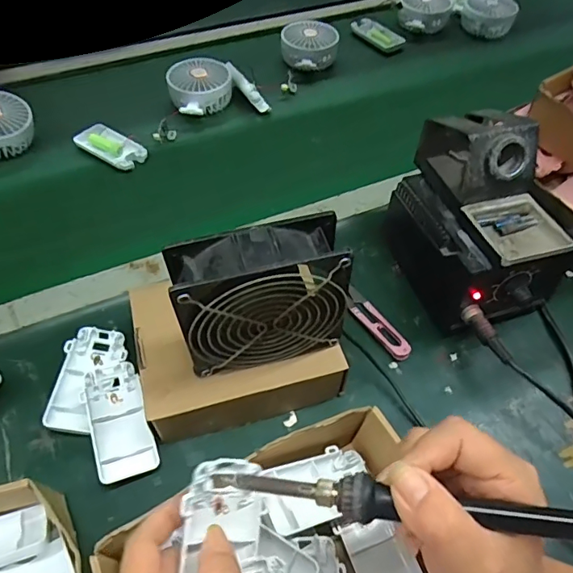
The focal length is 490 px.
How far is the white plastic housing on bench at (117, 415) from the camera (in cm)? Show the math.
Edges: (103, 367), (132, 477)
Real span ~ 9.4 cm
Span in the image = sqrt((132 - 103)**2 + (477 - 367)**2) = 114 px
Distance from the camera = focal length * real span / span in the image = 490 * 9.4 / 114 = 40.4 cm
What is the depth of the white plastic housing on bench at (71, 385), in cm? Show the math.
Edges: (102, 328), (71, 433)
Real span ~ 9.6 cm
Span in the image = sqrt((102 - 71)**2 + (433 - 328)**2) = 109 px
Distance from the camera = focal length * real span / span in the image = 490 * 9.6 / 109 = 43.2 cm
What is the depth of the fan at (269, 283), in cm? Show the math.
Edges: (172, 305), (352, 263)
Real span ~ 13.5 cm
Span in the image = sqrt((352 - 172)**2 + (305 - 263)**2) = 185 px
Distance from the camera = focal length * real span / span in the image = 490 * 13.5 / 185 = 35.8 cm
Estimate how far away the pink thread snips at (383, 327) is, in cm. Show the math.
Edges: (349, 293), (408, 357)
Real span ~ 8.5 cm
Span in the image = sqrt((408 - 349)**2 + (357 - 293)**2) = 87 px
Distance from the camera = focal length * real span / span in the image = 490 * 8.5 / 87 = 47.9 cm
